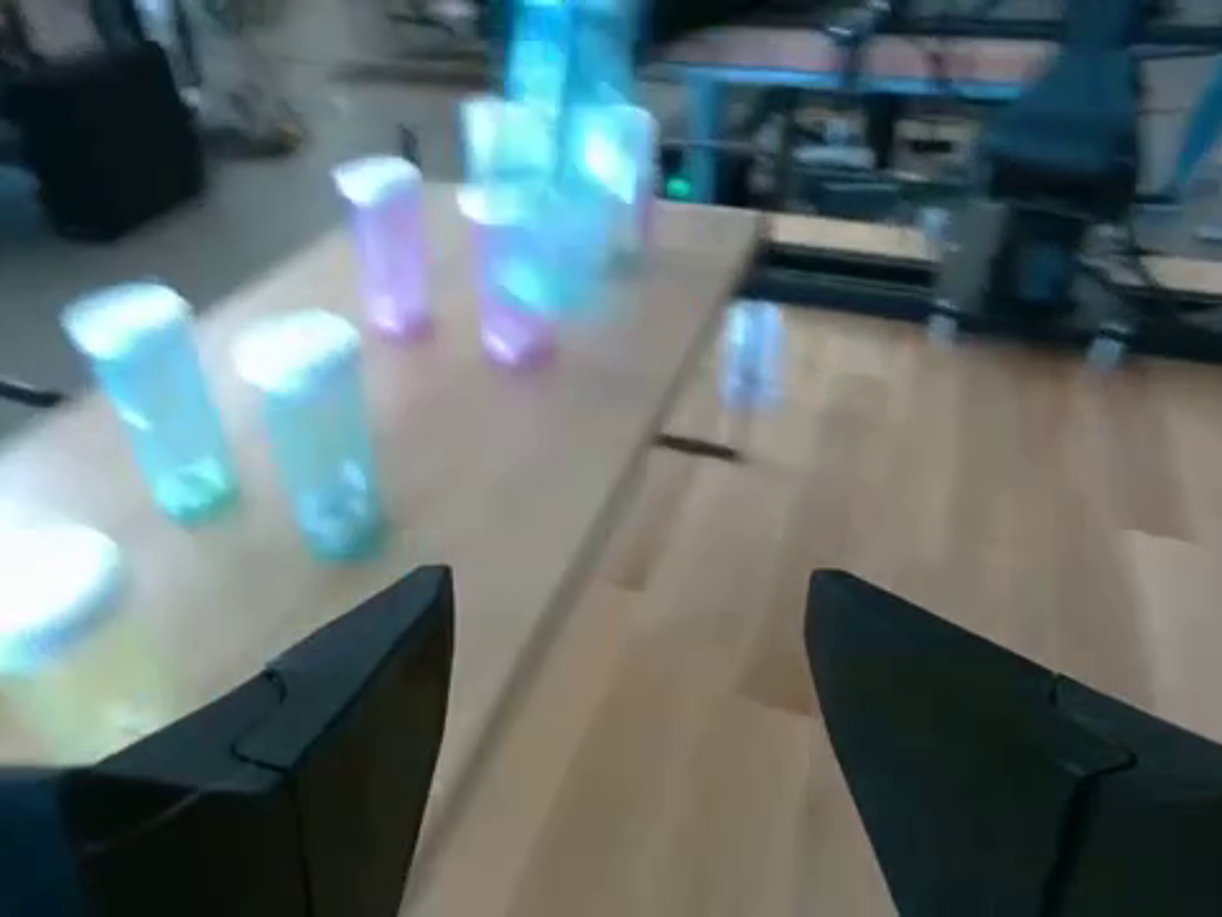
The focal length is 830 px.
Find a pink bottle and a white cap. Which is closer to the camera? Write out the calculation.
Pink bottle: pixel (380, 179), depth ~ 28.9 cm
White cap: pixel (31, 574), depth ~ 13.3 cm
Compare the depths: 13.3 < 28.9
Closer to the camera: white cap
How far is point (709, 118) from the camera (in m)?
1.561
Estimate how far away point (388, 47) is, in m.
4.778
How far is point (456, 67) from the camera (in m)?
4.576
